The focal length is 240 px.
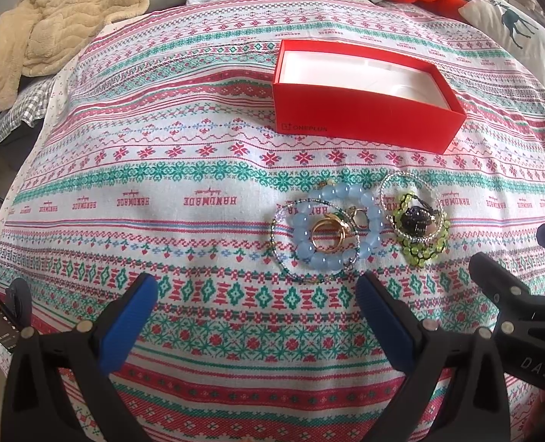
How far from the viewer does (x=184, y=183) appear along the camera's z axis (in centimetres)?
17.3

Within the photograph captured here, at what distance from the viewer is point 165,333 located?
129 millimetres

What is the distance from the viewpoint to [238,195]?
17.1cm

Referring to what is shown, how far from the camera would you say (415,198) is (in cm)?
16.8

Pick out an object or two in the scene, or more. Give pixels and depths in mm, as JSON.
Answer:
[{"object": "empty red cardboard box", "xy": [364, 110], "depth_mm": 166}]

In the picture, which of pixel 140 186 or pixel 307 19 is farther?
pixel 307 19

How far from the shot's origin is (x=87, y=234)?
0.165 meters

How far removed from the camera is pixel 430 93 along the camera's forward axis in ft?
0.570

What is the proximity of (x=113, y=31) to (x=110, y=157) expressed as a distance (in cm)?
46.9

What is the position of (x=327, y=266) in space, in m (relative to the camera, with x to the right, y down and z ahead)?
(0.038, 0.031, 0.154)

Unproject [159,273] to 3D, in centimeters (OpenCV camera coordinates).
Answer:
(-8.0, 3.8, 15.2)

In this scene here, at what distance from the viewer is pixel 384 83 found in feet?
0.609

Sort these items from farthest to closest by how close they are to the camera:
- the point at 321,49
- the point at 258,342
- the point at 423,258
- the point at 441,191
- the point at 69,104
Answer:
the point at 69,104, the point at 321,49, the point at 441,191, the point at 423,258, the point at 258,342

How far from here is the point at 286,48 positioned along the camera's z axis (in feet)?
0.656

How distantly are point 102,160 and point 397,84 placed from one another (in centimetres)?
30.6

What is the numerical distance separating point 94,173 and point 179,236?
0.119 m

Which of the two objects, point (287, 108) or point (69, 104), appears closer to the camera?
point (287, 108)

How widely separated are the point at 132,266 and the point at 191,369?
3.46 inches
